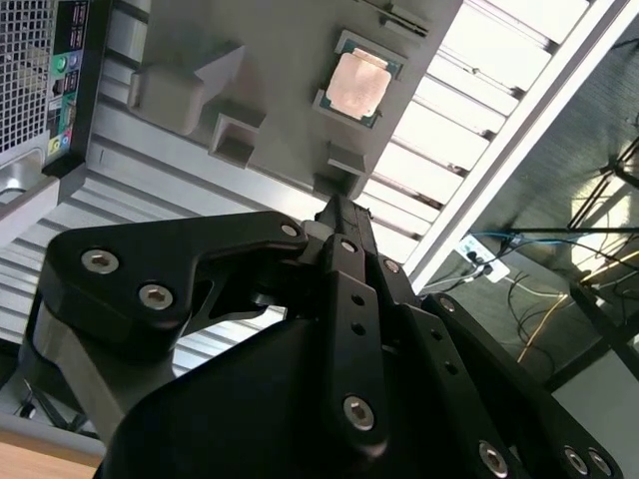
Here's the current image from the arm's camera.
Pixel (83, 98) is 0.017 m above the table.
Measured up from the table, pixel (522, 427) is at 0.296 m.
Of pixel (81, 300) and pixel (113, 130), pixel (113, 130) is lower.
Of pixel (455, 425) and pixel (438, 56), pixel (455, 425) is higher.
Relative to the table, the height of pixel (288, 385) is 0.305 m.
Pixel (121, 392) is 0.311 m above the table.
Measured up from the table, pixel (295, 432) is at 0.314 m.
